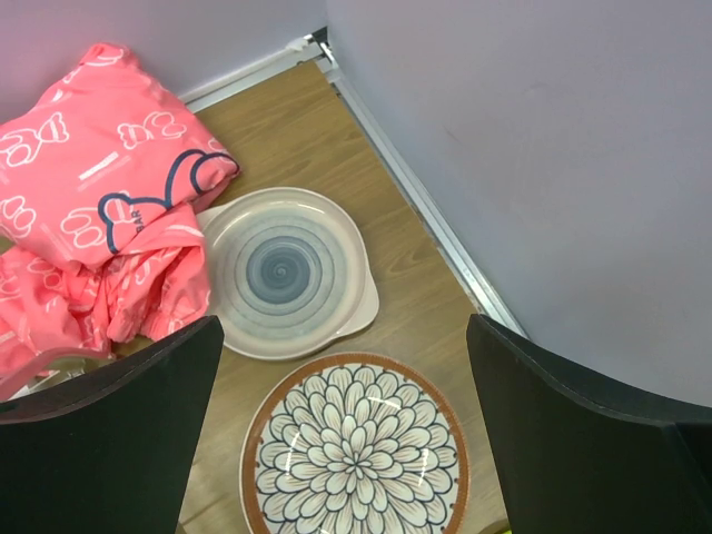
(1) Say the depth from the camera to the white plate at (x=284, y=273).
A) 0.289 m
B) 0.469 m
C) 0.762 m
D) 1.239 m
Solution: B) 0.469 m
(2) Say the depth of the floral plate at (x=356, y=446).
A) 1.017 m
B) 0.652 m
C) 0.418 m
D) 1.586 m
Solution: C) 0.418 m
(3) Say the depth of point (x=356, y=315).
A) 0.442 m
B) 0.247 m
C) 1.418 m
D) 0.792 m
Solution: A) 0.442 m
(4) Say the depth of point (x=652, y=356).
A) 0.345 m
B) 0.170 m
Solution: A) 0.345 m
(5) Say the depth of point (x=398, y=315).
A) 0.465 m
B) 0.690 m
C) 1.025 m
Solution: A) 0.465 m
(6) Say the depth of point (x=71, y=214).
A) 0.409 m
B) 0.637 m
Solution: A) 0.409 m
